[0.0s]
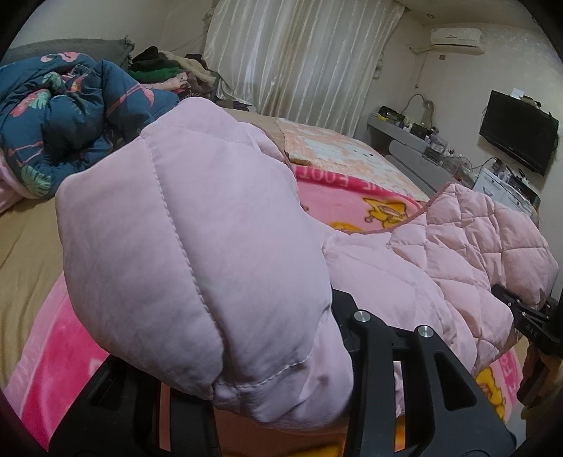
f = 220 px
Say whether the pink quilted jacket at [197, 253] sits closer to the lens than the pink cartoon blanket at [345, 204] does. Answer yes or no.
yes
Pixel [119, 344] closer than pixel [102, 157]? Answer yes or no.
yes
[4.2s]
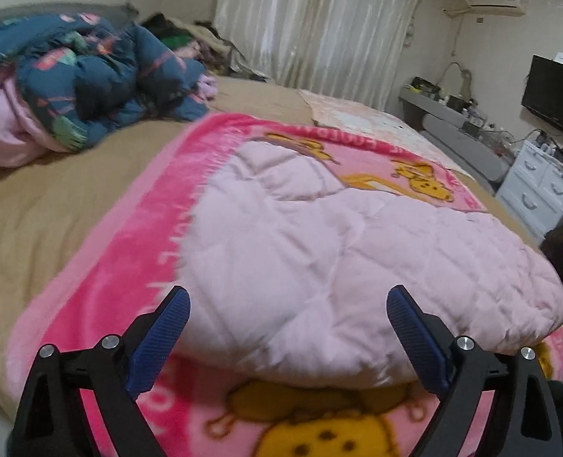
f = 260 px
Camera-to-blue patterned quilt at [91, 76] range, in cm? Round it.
about 42 centimeters
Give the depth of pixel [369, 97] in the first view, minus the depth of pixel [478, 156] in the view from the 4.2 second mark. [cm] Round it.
89 centimeters
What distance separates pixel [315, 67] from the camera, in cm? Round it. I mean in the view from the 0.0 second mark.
about 207 centimeters
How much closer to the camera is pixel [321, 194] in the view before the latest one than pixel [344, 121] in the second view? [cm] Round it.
50 centimeters
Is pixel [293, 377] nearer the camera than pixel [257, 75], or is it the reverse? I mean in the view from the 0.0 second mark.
pixel [293, 377]
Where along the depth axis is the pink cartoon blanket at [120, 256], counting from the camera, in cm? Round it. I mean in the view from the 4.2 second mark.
about 29 centimeters
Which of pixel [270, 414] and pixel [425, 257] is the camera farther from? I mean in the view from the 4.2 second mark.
pixel [425, 257]
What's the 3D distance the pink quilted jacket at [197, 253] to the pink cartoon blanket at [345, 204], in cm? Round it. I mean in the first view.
about 56 centimeters
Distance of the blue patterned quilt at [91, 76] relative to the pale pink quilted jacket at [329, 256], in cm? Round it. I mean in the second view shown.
about 68 centimeters
